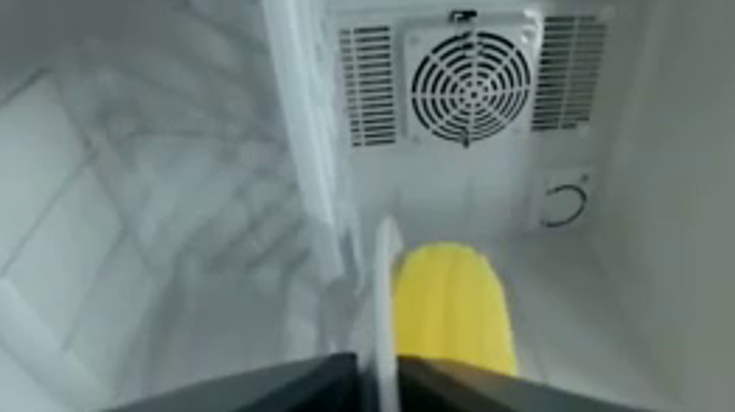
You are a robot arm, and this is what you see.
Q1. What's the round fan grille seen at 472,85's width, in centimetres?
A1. 8.1 centimetres

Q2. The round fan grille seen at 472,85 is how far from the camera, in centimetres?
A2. 26.3 centimetres

